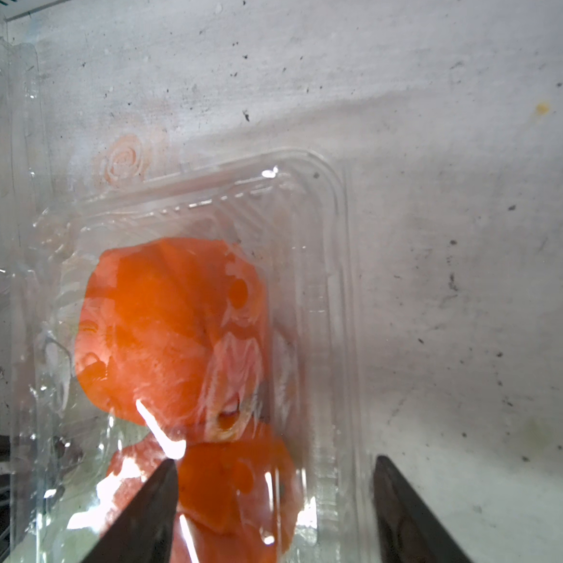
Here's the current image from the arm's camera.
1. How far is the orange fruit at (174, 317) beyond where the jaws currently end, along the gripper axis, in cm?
Something like 3.4 cm.
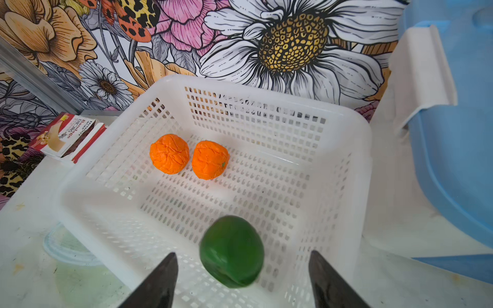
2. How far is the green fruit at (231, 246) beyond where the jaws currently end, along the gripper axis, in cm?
Something like 6.2 cm.
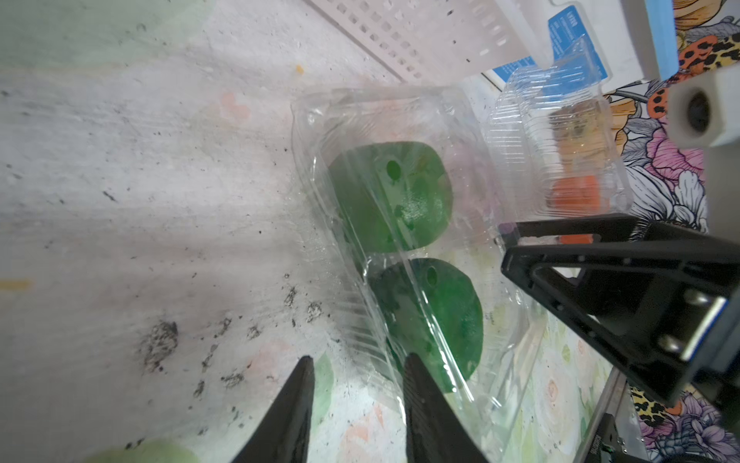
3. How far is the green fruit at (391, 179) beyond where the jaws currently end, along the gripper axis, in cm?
Something like 6.8 cm.
